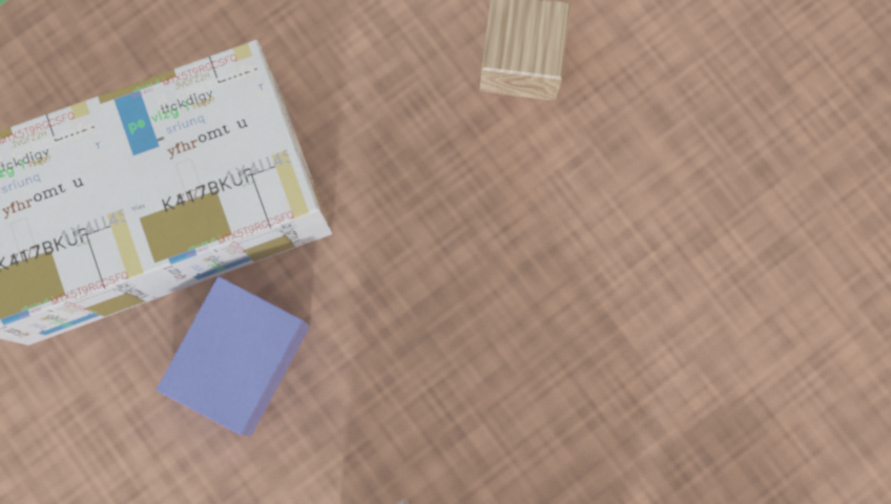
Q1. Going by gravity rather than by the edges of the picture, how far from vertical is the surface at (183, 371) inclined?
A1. 90°

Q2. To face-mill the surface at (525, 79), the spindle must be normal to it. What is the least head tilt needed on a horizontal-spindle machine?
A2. 1°

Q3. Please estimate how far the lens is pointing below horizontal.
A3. 81°

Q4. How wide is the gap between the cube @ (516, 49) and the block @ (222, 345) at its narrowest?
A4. 0.114 meters

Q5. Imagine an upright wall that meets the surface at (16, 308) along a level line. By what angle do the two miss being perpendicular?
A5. 0°

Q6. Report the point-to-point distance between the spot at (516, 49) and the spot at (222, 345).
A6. 0.154 meters

